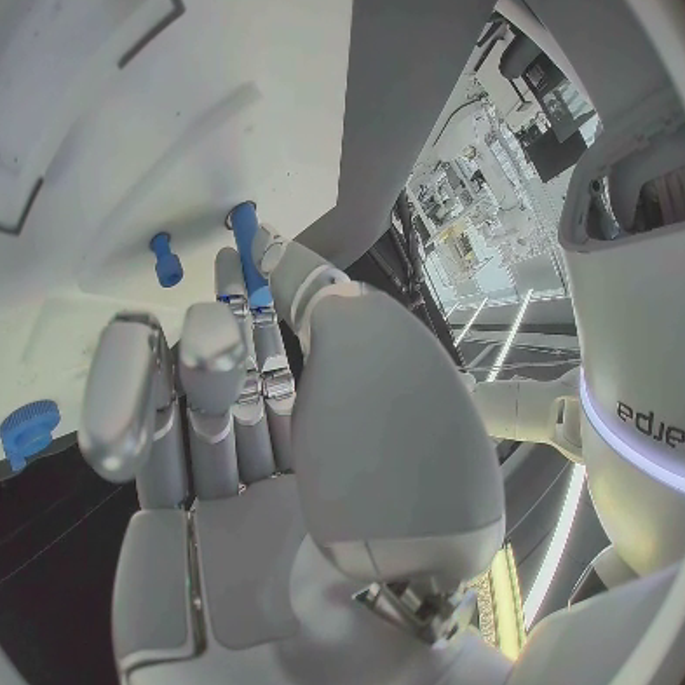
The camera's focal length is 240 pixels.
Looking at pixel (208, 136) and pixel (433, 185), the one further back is pixel (433, 185).
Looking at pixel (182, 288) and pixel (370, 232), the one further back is pixel (370, 232).
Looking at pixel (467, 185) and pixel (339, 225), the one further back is pixel (467, 185).
